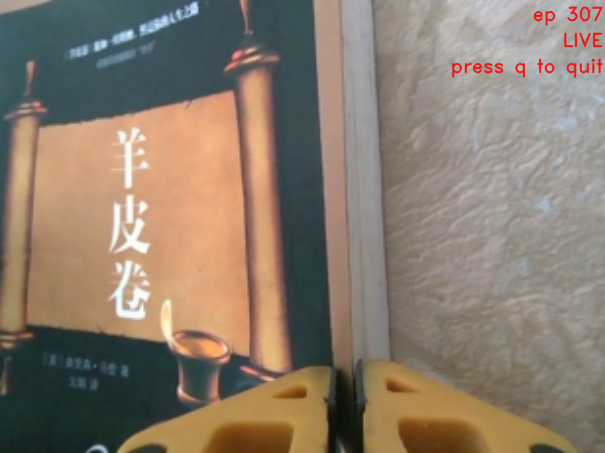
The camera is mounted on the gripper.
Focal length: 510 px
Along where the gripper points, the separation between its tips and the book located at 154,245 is 0.040 metres.
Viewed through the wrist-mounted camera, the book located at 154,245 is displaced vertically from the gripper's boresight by 0.005 metres up.
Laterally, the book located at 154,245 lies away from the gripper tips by 0.049 metres to the left.
